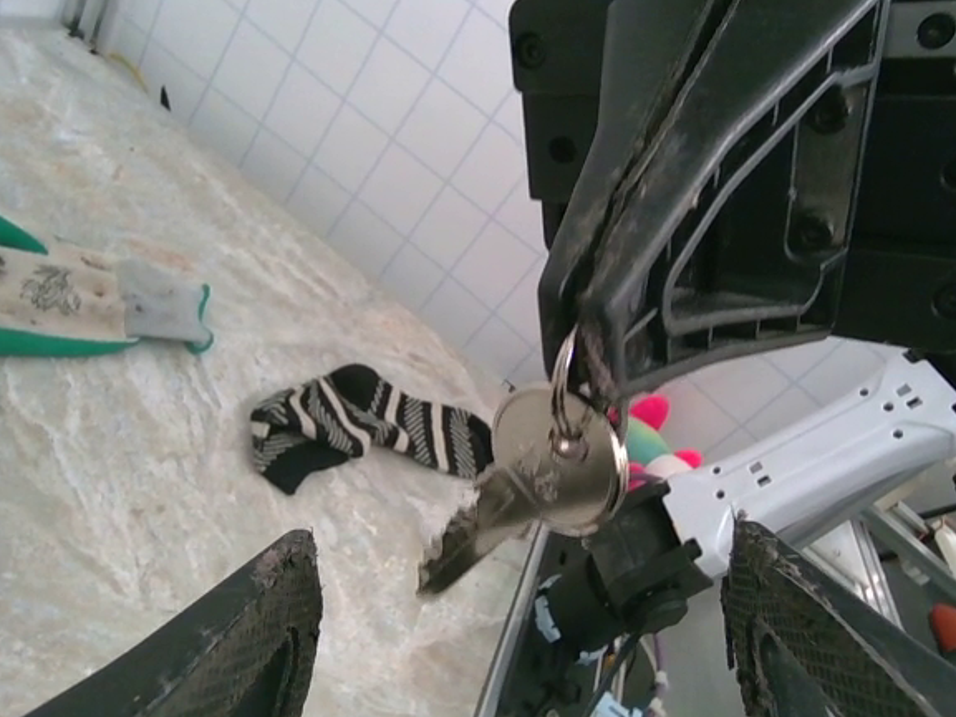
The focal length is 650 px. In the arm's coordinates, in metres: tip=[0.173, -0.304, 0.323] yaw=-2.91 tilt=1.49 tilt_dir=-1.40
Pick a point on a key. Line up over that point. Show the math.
Key: at (540, 476)
Where the gripper would land: below the picture
Offset right in the picture ~ -0.010 m
Offset up in the picture ~ -0.003 m
Picture right, in the arm's axes = (cos(yaw), sin(yaw)) = (cos(-2.91), sin(-2.91)) = (-0.973, -0.230)
Picture up, in the arm's axes = (-sin(yaw), cos(yaw)) = (0.230, -0.973)
Move = offset right * picture right + offset up * picture up = -0.010 * (-0.973, -0.230) + (-0.003) * (0.230, -0.973) = (0.009, 0.005) m
New position = tip + move = (0.173, -0.304) + (0.009, 0.005) = (0.182, -0.299) m
Length of the move = sqrt(0.009**2 + 0.005**2) = 0.010 m
Lined up already (within 0.02 m)? 0.010 < 0.02, so yes
